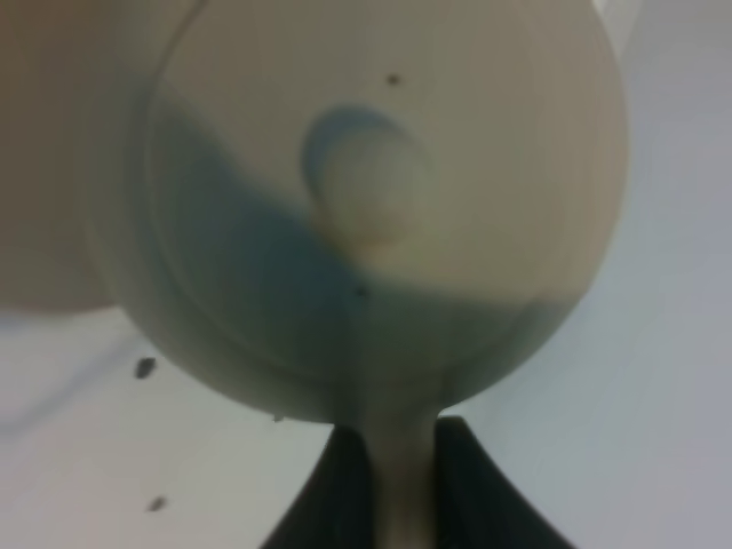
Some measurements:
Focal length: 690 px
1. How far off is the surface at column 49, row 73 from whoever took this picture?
Roughly 14.1 cm.
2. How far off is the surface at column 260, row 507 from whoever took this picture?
Roughly 32.4 cm.
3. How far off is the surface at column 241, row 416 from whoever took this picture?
Roughly 27.4 cm.
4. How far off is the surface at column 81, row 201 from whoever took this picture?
Roughly 16.3 cm.
